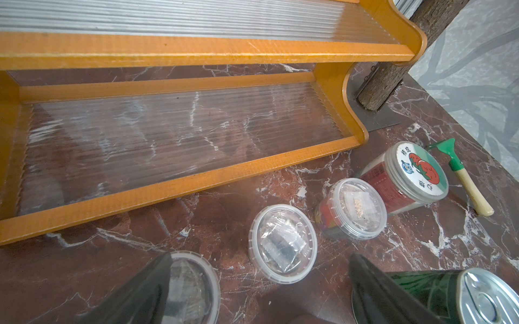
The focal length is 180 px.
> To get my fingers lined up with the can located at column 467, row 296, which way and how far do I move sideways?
right: 160 millimeters
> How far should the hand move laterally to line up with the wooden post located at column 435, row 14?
right: 276 millimeters
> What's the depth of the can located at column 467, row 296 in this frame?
approx. 139 millimeters
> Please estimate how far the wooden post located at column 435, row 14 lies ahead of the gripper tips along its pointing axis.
approx. 287 millimeters
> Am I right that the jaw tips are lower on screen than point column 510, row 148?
yes
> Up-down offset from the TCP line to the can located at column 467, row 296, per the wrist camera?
down: 61 millimeters
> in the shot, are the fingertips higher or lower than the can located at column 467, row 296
higher
